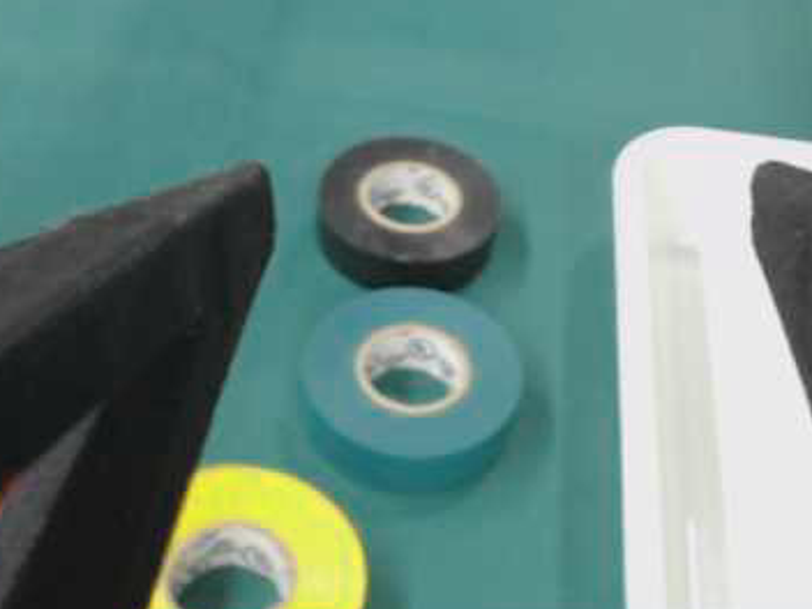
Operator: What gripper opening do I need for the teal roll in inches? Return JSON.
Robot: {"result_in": 2.7}
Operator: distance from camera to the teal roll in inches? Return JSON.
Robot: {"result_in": 19.3}
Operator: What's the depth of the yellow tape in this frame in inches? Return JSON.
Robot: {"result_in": 16.6}
